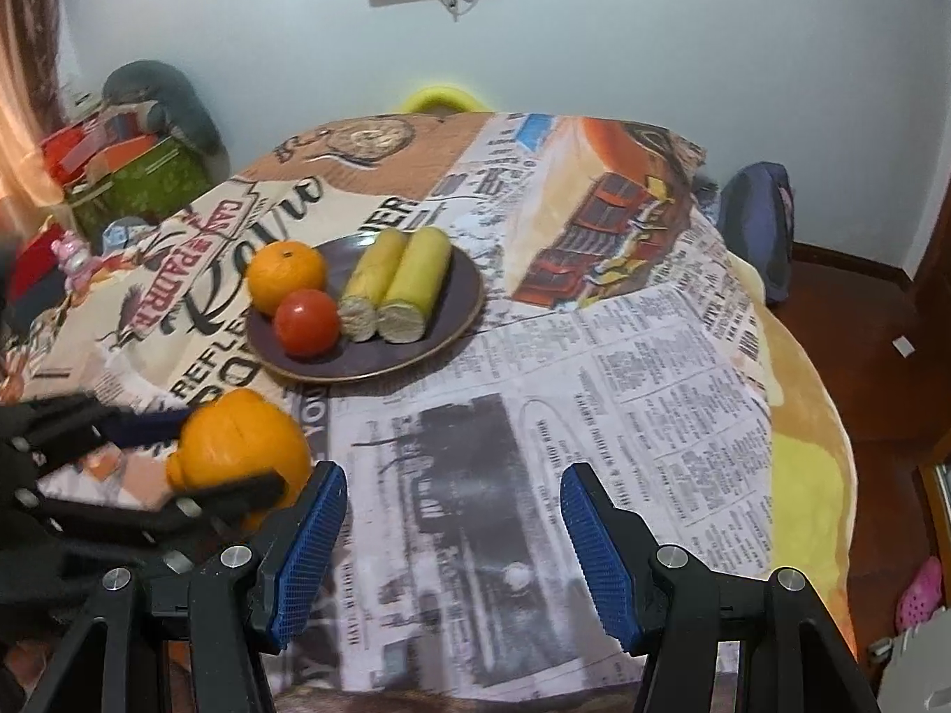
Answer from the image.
To fit around the red tomato, the fingers should spread 46 mm.
The 3D distance between the orange near (282, 268) and the dark plate near (349, 362) comes to 93 mm.
